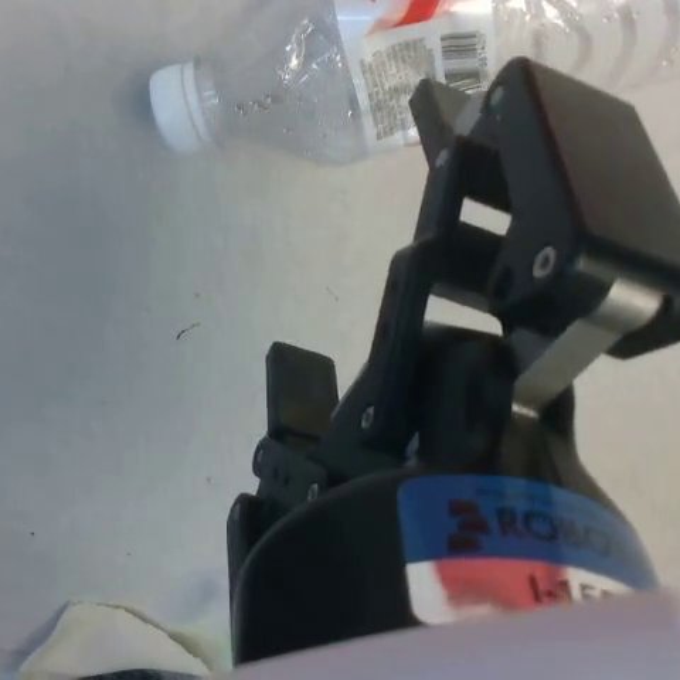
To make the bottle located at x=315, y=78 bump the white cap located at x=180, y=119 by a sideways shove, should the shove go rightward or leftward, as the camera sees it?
leftward
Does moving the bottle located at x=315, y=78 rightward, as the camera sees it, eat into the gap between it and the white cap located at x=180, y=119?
no
